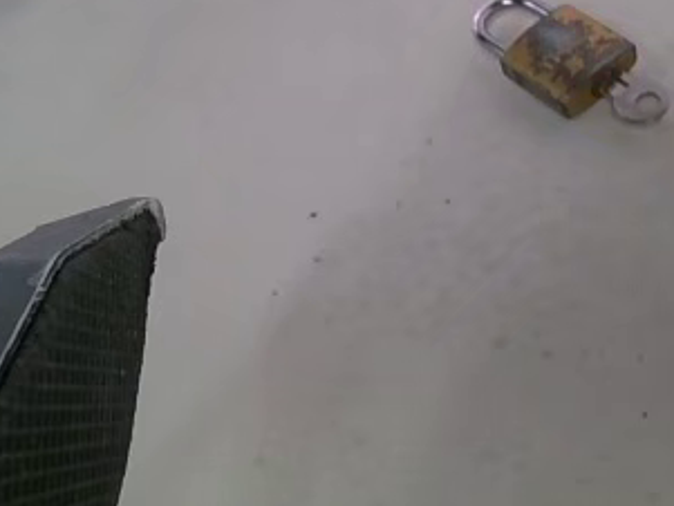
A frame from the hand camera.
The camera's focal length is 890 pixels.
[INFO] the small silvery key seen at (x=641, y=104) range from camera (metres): 0.198
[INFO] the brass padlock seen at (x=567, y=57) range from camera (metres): 0.201
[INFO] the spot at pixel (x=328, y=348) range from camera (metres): 0.193
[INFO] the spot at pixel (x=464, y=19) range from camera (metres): 0.232
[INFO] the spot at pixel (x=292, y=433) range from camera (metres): 0.182
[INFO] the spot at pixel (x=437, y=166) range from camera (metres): 0.210
